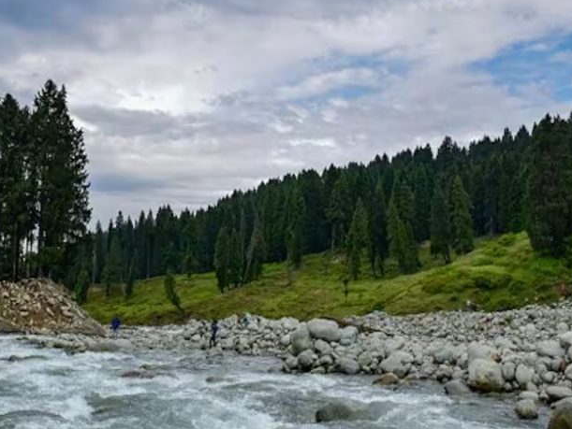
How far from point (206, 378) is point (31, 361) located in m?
8.52

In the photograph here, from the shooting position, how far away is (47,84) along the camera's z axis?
55.7m

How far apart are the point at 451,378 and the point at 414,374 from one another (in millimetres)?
1935

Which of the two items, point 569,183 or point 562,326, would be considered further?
point 569,183

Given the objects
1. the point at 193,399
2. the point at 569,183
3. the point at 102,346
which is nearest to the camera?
the point at 193,399

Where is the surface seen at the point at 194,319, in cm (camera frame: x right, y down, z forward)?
(-1041, 1187, 7346)

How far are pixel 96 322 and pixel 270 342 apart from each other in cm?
1694

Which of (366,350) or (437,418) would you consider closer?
(437,418)

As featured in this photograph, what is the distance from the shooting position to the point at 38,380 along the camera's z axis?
78.1 ft

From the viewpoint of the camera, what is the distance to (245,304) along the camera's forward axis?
256 feet

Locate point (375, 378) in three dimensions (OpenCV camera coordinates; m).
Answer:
(3.79, 6.92, 27.71)

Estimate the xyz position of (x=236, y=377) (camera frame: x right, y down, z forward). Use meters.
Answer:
(-2.10, 6.87, 27.45)

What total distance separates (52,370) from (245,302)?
5302 cm

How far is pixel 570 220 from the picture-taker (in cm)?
6186

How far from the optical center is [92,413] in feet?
61.1

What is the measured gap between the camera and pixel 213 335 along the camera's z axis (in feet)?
142

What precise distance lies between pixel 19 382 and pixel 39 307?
23.7 m

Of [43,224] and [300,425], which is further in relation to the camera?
[43,224]

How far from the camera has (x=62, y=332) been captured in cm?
4467

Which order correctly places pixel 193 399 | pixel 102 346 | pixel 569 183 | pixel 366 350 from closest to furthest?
pixel 193 399
pixel 366 350
pixel 102 346
pixel 569 183

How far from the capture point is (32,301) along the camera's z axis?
45466 millimetres

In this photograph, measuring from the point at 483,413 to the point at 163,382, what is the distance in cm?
1194

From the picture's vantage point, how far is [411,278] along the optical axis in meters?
72.4
